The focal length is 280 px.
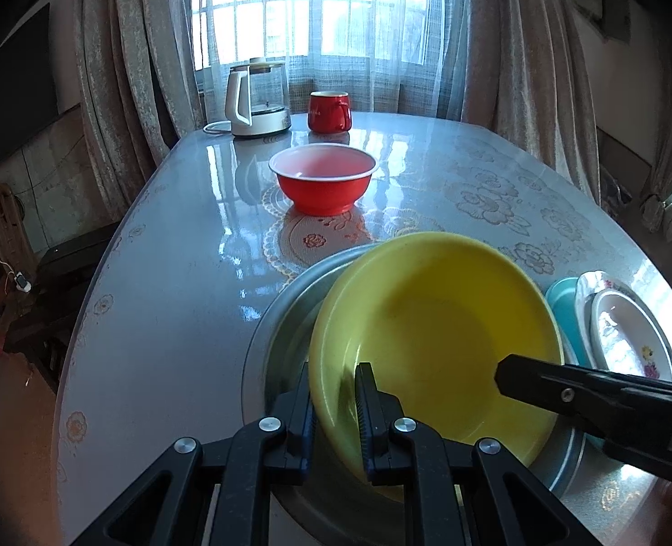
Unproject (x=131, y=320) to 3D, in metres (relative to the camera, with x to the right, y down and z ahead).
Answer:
(-0.173, 0.036, 0.186)

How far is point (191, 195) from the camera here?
1.110 feet

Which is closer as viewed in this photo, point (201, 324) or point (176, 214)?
point (201, 324)

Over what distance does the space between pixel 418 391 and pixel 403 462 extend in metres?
0.065

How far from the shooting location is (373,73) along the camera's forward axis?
2.723ft

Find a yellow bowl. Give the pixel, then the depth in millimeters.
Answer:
(429, 325), 132 millimeters

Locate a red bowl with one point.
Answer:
[323,180]

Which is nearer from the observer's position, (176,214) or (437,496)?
(437,496)

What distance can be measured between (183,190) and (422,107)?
1.017m

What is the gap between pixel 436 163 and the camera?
0.435 m

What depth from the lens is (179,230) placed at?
27.6 cm

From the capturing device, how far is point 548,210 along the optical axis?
35.8 cm

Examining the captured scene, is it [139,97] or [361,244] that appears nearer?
[361,244]

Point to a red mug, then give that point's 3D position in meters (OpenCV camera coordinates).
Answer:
[329, 112], at (-0.012, -0.319, 0.487)

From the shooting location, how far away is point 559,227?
1.062 feet

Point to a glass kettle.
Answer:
(257, 103)

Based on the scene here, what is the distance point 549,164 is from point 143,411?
4.431ft

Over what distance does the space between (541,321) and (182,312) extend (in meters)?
0.238

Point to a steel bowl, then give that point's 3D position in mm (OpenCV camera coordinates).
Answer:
(284, 325), at (-24, 25, 128)

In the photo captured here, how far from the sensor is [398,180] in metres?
0.368

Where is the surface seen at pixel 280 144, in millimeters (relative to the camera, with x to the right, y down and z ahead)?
(-102, -241, 474)

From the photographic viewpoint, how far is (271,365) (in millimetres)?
112
